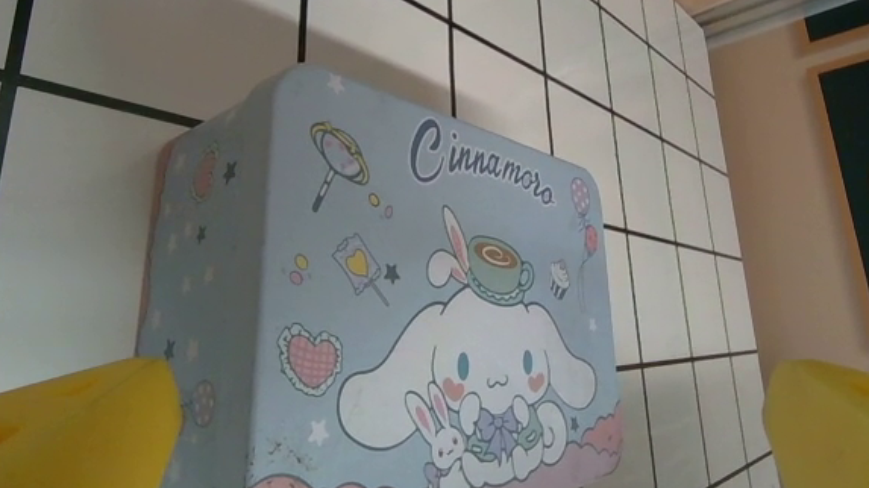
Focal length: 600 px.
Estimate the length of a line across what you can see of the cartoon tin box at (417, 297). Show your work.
Real size ≈ 18.0 cm
Edge pixels: (143, 297), (607, 297)
Size in pixels = 607 − 143 = 464 px
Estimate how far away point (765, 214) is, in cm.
72.5
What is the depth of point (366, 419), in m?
0.15
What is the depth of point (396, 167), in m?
0.18
